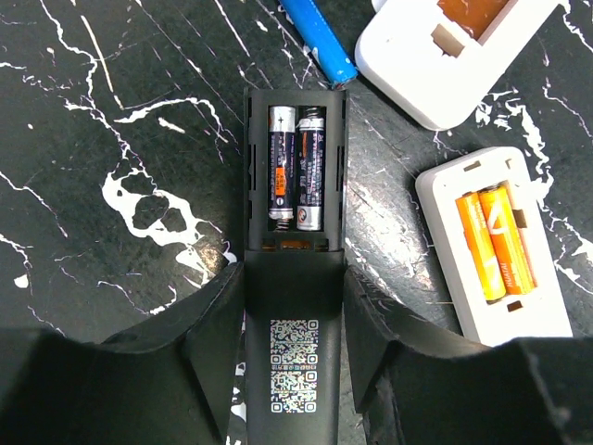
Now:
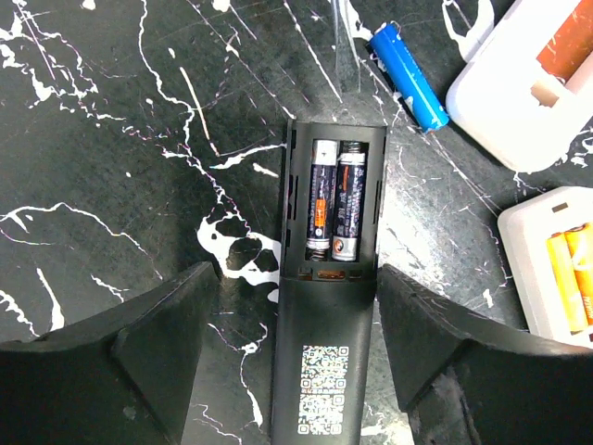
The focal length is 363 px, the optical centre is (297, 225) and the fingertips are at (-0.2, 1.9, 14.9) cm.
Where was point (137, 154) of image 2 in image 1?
[39, 105]
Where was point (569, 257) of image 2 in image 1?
[483, 219]
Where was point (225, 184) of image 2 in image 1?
[130, 138]
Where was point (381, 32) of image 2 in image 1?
out of view
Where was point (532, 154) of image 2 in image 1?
[447, 112]
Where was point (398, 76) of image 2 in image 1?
[307, 29]
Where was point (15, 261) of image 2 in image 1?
out of view
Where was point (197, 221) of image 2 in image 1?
[102, 176]
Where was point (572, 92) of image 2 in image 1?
[478, 42]
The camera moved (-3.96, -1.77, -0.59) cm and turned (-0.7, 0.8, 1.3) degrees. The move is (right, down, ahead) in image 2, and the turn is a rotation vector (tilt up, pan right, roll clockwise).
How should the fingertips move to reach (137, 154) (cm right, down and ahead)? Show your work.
Same point in image 1: (39, 105)
Lens distortion: small
Corrected for the turn = (39, 105) rotated by (0.7, -0.8, -1.3) degrees = (27, 105)
Parallax in x = 27 − 137 = -110 px
Pixels from centre = 27 − 297 = -270 px
Depth = (focal length × move right − pixels from centre × move ahead) ÷ parallax = (363 × (-3.96) − (-270) × (-0.59)) ÷ (-110) = (-1437.48 − 159.3) ÷ (-110) = -1596.78 ÷ (-110) = 14.5 cm
Right of the camera = (x − centre x) × depth ÷ focal length = (137 − 297) × 14.5 ÷ 363 = -6.4 cm
Down from the camera = (y − centre y) × depth ÷ focal length = (154 − 225) × 14.5 ÷ 363 = -2.8 cm
From the fingertips = (right, down, depth) − fingertips = (-6.4, -2.8, 14.5) − (-0.2, 1.9, 14.9) = (-6.2, -4.7, -0.4) cm
Would the fingertips close on that exact spot? no
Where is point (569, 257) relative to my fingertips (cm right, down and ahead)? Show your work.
Same point in image 1: (483, 219)
Lens distortion: small
Corrected for the turn = (483, 219) rotated by (0.7, -0.8, -1.3) degrees = (476, 210)
Parallax in x = 476 − 569 = -93 px
Pixels from centre = 476 − 297 = 179 px
Depth = (focal length × move right − pixels from centre × move ahead) ÷ parallax = (363 × (-3.96) − 179 × (-0.59)) ÷ (-93) = (-1437.48 − (-105.61)) ÷ (-93) = -1331.87 ÷ (-93) = 14.3 cm
Right of the camera ≈ 10.9 cm
Down from the camera ≈ 1.3 cm
From the fingertips = (right, down, depth) − fingertips = (10.9, 1.3, 14.3) − (-0.2, 1.9, 14.9) = (11.1, -0.6, -0.6) cm
Would the fingertips close on that exact spot? no
